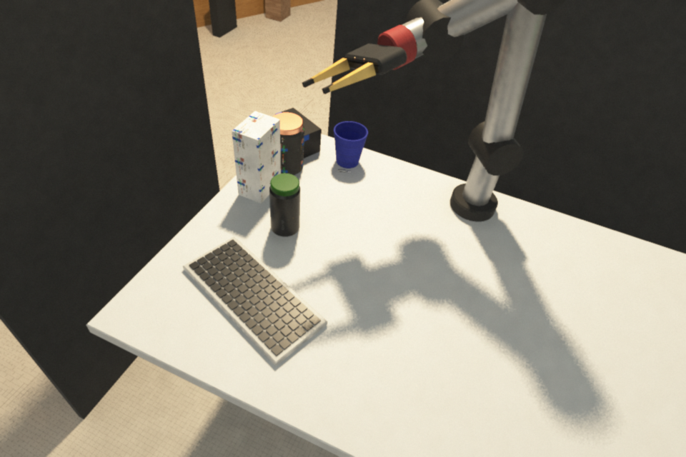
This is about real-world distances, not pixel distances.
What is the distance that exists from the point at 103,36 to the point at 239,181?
435 millimetres

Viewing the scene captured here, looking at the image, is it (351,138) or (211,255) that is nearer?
(211,255)

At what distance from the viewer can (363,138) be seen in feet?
3.880

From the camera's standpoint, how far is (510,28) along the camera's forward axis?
0.834 meters

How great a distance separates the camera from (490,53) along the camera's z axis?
1.344 meters

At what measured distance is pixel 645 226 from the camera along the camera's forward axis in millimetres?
1493

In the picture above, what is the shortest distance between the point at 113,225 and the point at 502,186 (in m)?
1.250

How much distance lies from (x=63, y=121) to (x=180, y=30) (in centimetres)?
42.2

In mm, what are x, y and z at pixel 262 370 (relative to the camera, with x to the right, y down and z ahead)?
(-144, 256, 826)

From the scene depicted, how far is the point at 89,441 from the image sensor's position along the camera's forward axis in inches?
55.64

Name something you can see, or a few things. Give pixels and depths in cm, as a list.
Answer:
- jar (284, 204): 97.7 cm
- box (256, 155): 102.3 cm

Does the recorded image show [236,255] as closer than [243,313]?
No

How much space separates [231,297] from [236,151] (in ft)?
1.112

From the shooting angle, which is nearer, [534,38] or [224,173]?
[534,38]

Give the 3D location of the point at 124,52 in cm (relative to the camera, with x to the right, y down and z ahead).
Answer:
(-52.2, -42.1, 109.9)

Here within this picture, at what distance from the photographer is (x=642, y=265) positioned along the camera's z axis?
109.2cm

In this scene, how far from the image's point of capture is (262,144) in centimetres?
102.0

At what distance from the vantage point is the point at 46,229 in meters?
1.069
